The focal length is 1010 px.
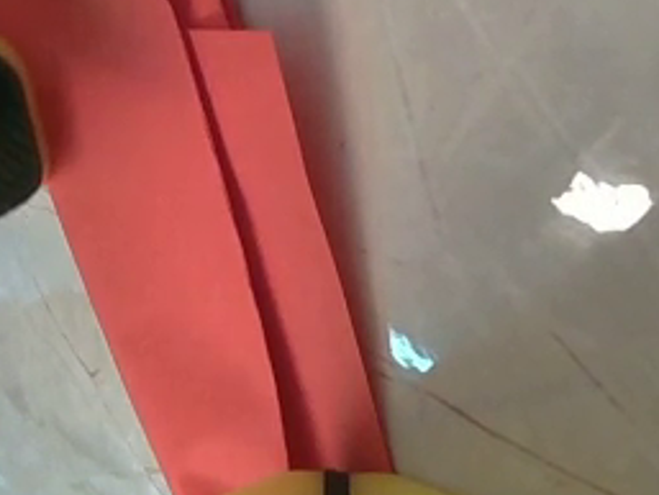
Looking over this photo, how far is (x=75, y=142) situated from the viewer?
0.334 feet

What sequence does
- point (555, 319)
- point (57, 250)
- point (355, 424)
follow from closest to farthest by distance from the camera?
1. point (555, 319)
2. point (355, 424)
3. point (57, 250)

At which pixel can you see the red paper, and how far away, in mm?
(119,80), 93 mm

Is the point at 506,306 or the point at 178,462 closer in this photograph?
the point at 506,306

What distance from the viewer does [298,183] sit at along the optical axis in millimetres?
84

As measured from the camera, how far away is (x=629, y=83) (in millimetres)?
59

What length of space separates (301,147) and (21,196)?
3.6 cm

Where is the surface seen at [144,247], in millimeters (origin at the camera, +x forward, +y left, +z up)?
(100, 18, 0)

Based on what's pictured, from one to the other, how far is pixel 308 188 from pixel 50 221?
5.6cm

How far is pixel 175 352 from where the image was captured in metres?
0.10

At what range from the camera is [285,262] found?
88 mm

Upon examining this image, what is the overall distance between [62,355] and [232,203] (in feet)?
0.20

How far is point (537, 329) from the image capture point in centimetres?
7.2

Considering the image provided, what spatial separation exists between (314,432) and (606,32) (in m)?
0.05

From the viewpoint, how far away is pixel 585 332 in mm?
69

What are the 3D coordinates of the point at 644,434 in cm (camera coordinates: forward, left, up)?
(6.9, -2.1, -1.2)

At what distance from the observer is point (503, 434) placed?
0.259 ft

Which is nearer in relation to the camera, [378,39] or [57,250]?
[378,39]
